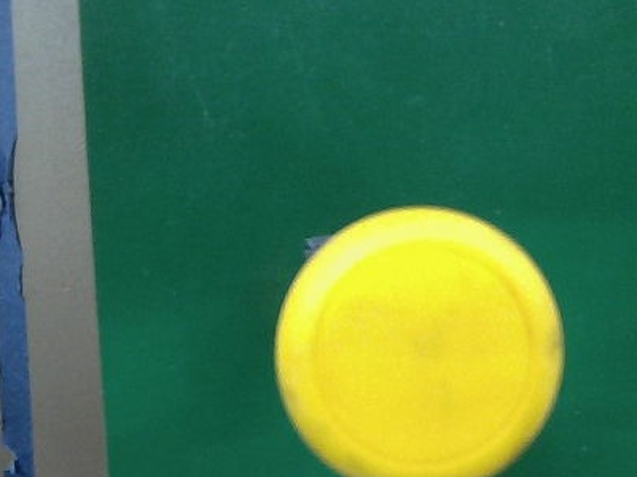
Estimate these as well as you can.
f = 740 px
**Hey, which is nearer the camera, point (x=48, y=282) or point (x=368, y=374)?
(1) point (x=368, y=374)
(2) point (x=48, y=282)**
(1) point (x=368, y=374)

**What's the range from the camera to point (x=193, y=54)?
(1) 17.2 cm
(2) 8.9 cm
(3) 4.6 cm
(4) 33.3 cm**
(1) 17.2 cm

**What's the depth to point (x=448, y=461)?
(1) 12.6 cm
(2) 18.9 cm
(3) 8.4 cm**
(1) 12.6 cm

**Report the depth value at point (x=537, y=396).
(1) 12.8 cm
(2) 8.4 cm
(3) 19.5 cm
(4) 5.5 cm**
(1) 12.8 cm

